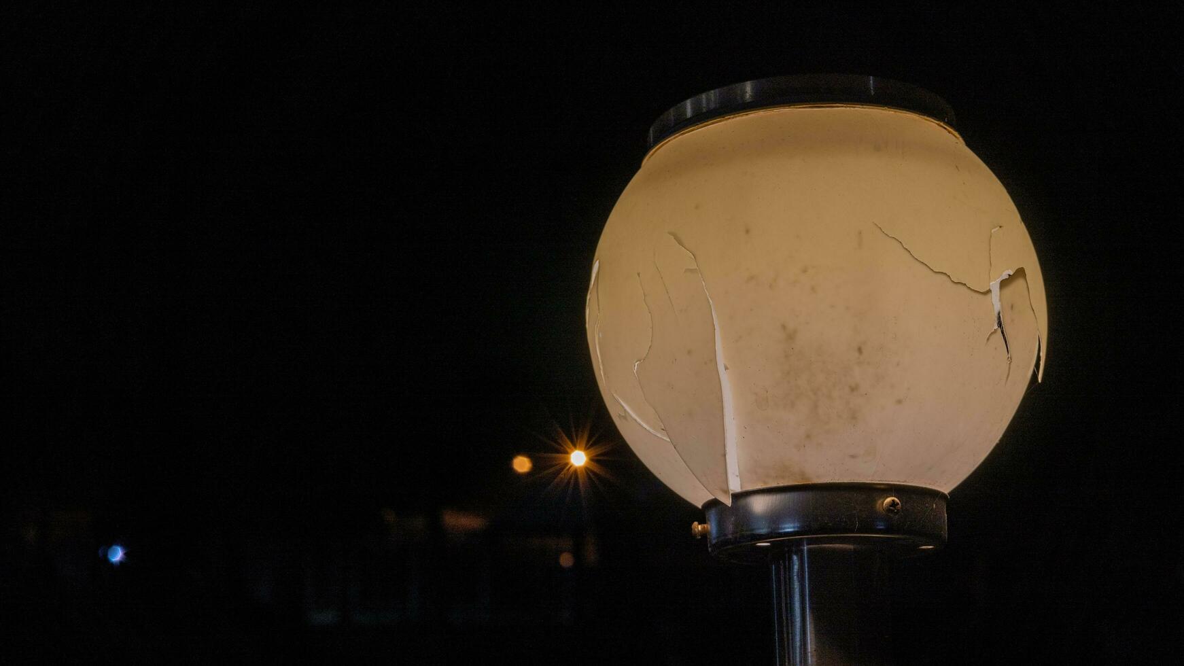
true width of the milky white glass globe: 27.5 cm.
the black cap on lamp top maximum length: 18.6 cm.
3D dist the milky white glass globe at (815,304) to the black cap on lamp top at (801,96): 15.3 cm.
